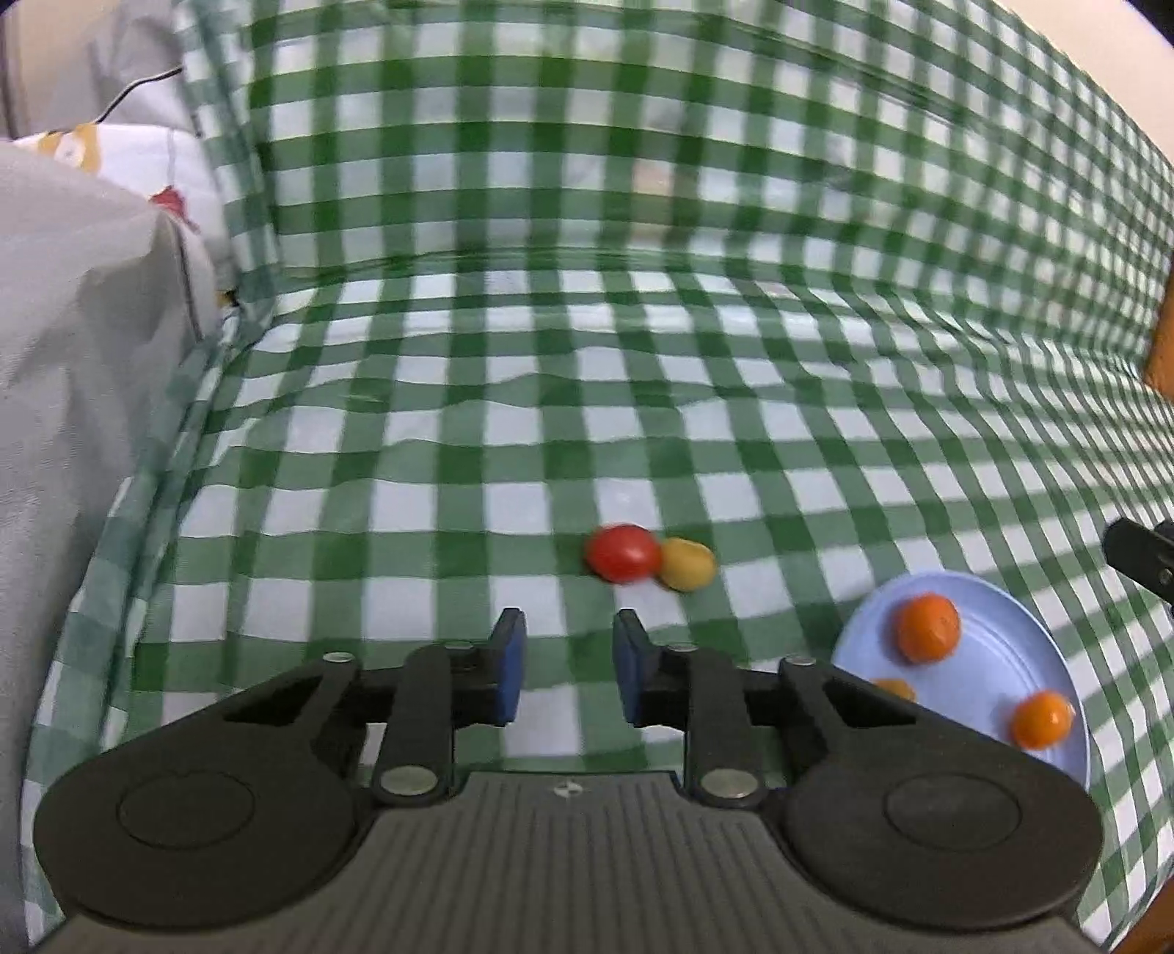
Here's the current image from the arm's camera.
Set the gripper width for the small round red fruit at (621, 555): how wide is it? 37 mm.
What distance is there between the green-and-white checked cloth at (808, 289) and the small yellow fruit at (687, 564)? 359 mm.
Do you know how wide the small yellow fruit at (687, 564) is? 28 mm.
